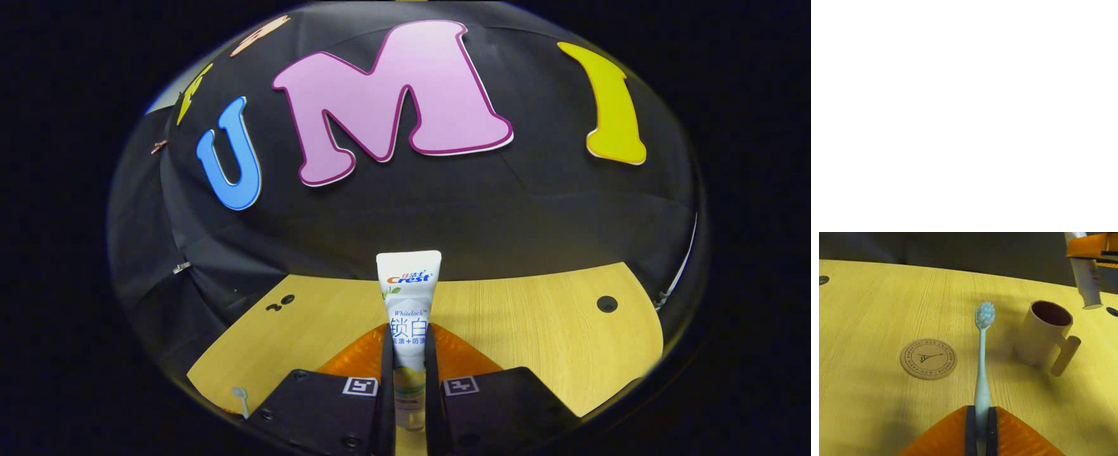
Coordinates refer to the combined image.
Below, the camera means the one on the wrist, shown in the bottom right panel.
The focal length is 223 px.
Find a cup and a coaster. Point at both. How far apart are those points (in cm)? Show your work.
Cup: pixel (1045, 334), depth ~ 32.1 cm
Coaster: pixel (928, 358), depth ~ 33.1 cm
Gap across the image ~ 18.2 cm
Depth gap = 33.1 - 32.1 = 1.0 cm
Distance = sqrt(gap across the image**2 + depth gap**2) = sqrt(18.2**2 + 1.0**2) = 18.2 cm
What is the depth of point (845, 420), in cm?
20.8
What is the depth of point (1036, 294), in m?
0.584
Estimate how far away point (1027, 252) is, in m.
0.580
